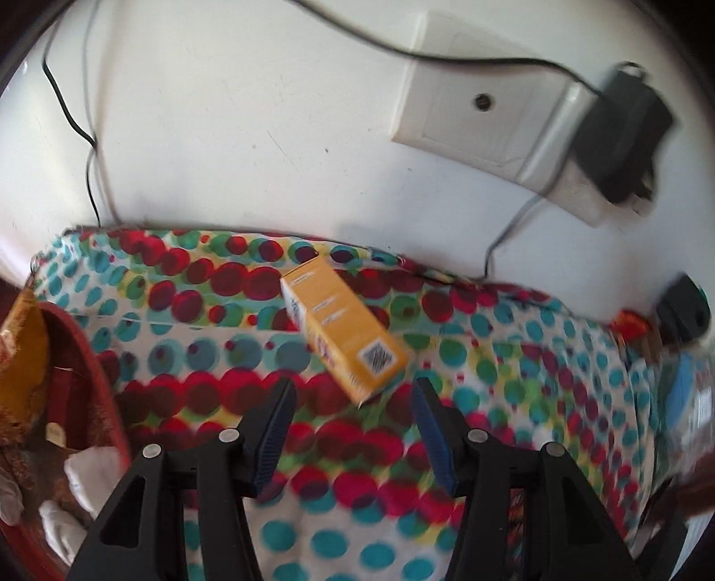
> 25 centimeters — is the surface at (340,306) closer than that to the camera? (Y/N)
Y.
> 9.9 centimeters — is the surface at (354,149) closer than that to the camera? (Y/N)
N.
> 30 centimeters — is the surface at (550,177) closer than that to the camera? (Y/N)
Y.
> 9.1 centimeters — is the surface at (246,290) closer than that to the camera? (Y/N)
N.
